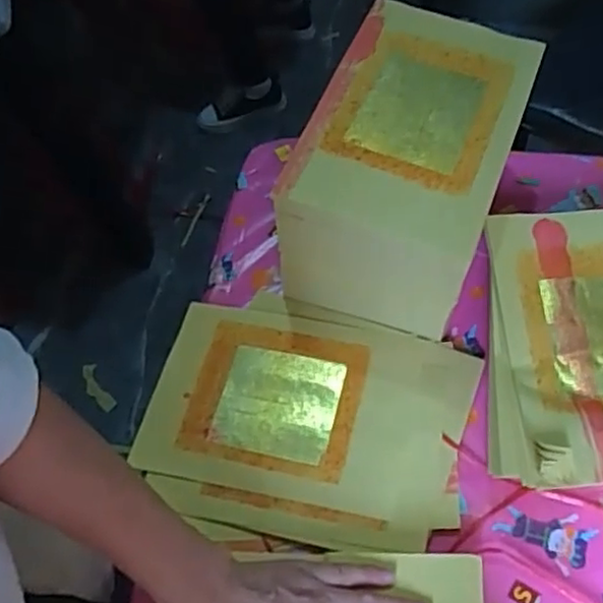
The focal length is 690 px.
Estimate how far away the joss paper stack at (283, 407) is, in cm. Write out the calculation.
Endpoints: (135, 436), (460, 519)
Physical size ≈ 29.4 cm
Apparent size = √((460 - 135)² + (519 - 436)²) = 335 px
Distance from the camera = focal length × physical size / apparent size = 690 × 29.4 / 335 = 60.6 cm
